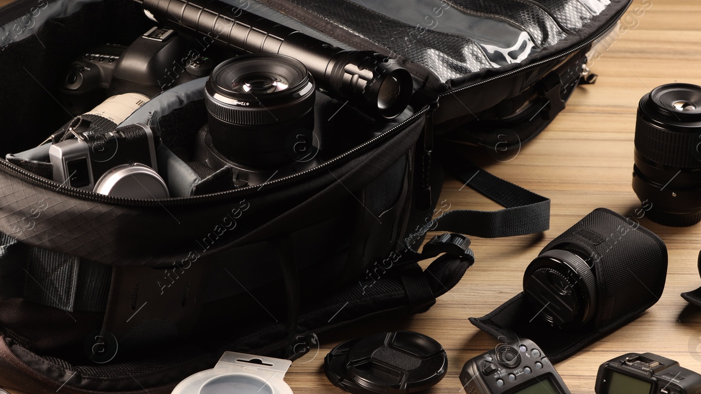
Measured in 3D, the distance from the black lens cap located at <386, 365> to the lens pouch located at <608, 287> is 0.176 m.
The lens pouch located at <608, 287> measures 0.082 m across.
